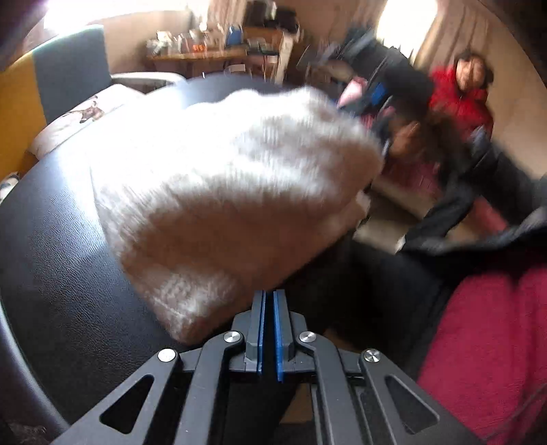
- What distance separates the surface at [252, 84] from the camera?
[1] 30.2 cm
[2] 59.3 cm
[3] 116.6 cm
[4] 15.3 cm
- 2
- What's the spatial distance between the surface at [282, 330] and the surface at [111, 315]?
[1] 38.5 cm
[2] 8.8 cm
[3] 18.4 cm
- 3
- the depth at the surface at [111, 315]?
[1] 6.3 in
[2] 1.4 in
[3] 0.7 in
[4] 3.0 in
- 1
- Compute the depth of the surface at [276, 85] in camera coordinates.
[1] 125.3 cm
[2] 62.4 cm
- 2
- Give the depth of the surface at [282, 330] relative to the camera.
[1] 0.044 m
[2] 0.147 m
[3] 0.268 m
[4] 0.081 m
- 4
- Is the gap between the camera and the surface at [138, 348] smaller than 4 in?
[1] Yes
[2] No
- 2
